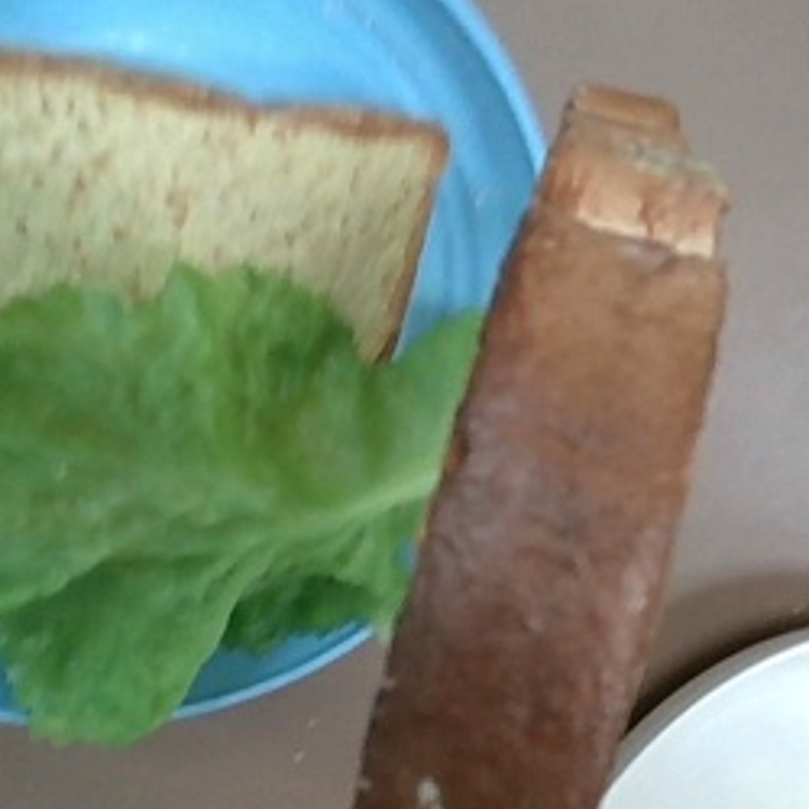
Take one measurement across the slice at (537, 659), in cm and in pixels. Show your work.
Actual size ≈ 1.9 cm
Endpoints: (401, 621), (635, 687)
Size in the image = √((635 − 401)² + (687 − 621)²) = 243 px
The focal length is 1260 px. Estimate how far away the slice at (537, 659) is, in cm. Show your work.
Depth = focal length × actual size ÷ size in the image = 1260 × 1.9 ÷ 243 = 9.9 cm
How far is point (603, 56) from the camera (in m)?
0.316
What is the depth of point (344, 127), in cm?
28.0
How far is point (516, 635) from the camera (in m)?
0.098
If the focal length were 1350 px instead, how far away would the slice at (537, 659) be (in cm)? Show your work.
Depth = focal length × actual size ÷ size in the image = 1350 × 1.9 ÷ 243 = 10.6 cm
